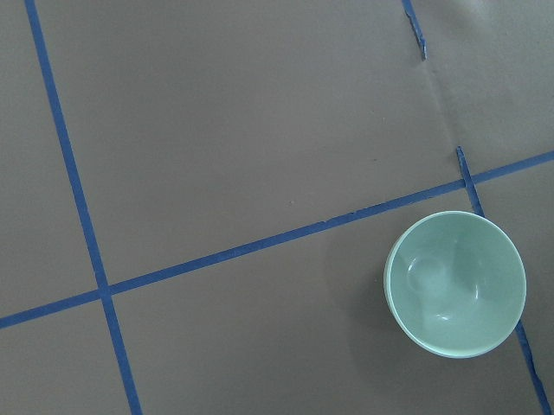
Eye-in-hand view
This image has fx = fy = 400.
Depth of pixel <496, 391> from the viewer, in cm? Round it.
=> 42 centimeters
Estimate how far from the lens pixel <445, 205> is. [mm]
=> 440 millimeters
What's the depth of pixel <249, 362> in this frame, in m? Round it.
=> 0.41 meters
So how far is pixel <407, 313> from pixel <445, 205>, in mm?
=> 125 millimeters
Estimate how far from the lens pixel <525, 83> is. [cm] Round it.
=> 46 centimeters
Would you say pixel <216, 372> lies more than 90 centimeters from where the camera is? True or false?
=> false
